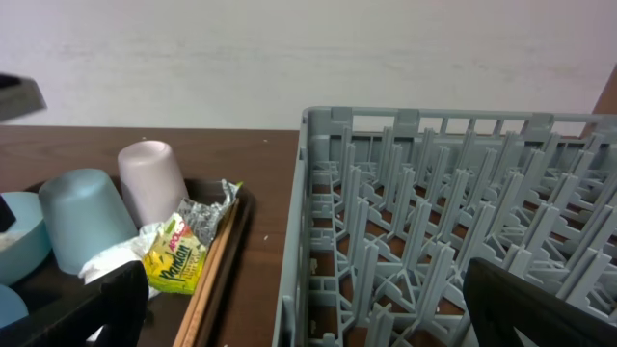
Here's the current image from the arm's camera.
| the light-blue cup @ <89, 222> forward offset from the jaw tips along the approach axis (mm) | 162 |
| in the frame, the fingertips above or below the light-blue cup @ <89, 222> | below |
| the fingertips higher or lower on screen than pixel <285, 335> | higher |
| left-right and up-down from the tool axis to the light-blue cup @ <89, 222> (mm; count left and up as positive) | (+196, -86) |
